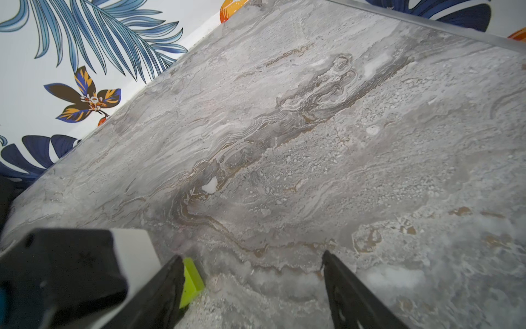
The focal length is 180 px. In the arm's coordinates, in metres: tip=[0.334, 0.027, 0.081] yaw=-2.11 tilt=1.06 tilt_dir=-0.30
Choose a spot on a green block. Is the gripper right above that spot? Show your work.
Green block: pixel (194, 284)
Where the gripper would land: (289, 272)
Offset right in the picture ≈ -0.083 m
Offset up in the picture ≈ -0.009 m
Picture right, in the arm's axes = (cos(yaw), sin(yaw)) = (cos(-2.11), sin(-2.11)) = (-0.513, -0.858)
Picture up, in the arm's axes = (-sin(yaw), cos(yaw)) = (0.858, -0.513)
Move = offset right · picture right + offset up · picture up = -0.083 · (-0.513, -0.858) + (-0.009) · (0.858, -0.513) = (0.035, 0.076) m
New position = tip + move = (0.334, 0.027) + (0.035, 0.076) = (0.369, 0.103) m
Distance to move = √(0.035² + 0.076²) = 0.084 m
Lined up (within 0.02 m)? 0.084 ≥ 0.02, so no
